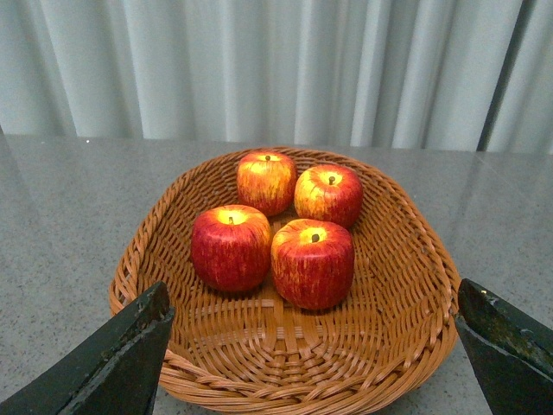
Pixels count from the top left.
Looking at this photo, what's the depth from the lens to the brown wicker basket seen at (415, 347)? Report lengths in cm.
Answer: around 18.0 cm
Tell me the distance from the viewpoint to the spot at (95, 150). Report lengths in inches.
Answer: around 24.3 in
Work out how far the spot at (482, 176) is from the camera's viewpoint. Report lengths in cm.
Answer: around 55.0 cm
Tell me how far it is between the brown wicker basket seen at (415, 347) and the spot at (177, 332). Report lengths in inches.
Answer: around 6.3 in
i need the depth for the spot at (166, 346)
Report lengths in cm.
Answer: around 9.5 cm
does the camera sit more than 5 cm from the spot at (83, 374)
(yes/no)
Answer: yes
